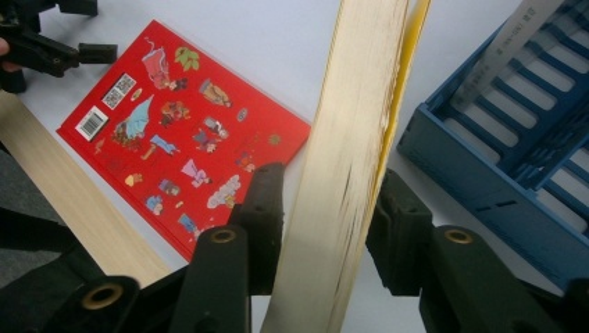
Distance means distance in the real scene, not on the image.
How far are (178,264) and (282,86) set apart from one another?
20.9 cm

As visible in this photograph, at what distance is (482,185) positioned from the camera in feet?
0.679

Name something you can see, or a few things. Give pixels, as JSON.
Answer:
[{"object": "pale page block", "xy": [354, 139]}]

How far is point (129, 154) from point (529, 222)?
1.170ft

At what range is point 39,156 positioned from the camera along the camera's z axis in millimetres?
381

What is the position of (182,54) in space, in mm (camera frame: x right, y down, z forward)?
(-126, -127, 340)

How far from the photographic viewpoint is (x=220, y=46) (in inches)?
13.63

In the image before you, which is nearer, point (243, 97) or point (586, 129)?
point (586, 129)

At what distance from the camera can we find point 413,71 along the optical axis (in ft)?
0.985

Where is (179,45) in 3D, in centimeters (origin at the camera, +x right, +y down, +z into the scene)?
(-13.0, -13.9, 34.3)

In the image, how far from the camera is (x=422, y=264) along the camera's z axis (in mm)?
75

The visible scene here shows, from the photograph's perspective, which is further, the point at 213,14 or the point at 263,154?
the point at 213,14

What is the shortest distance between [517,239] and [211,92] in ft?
1.004

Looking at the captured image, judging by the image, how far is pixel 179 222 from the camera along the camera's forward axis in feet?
0.970

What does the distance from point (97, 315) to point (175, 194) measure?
0.871ft

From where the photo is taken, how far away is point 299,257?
0.075m

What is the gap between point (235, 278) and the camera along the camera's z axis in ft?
0.186

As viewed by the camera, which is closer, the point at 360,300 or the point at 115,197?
the point at 360,300
